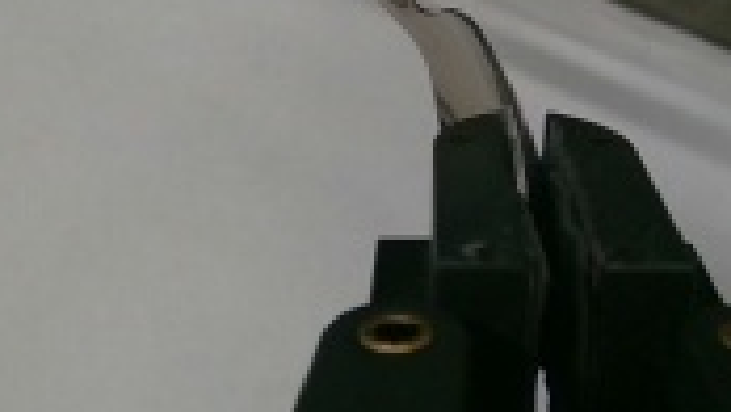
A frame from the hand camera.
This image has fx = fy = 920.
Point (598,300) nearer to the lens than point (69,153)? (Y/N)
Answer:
Y
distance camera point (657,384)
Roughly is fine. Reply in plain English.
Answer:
I'd estimate 7 cm.
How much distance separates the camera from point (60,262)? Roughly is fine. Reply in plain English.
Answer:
21 cm or so.
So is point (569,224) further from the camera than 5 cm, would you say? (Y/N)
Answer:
Y
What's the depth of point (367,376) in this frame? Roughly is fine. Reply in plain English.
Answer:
I'd say 7 cm.
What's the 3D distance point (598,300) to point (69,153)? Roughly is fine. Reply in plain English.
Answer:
~18 cm
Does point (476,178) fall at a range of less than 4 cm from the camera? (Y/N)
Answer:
N
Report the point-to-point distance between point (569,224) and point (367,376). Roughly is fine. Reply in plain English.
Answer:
About 3 cm.
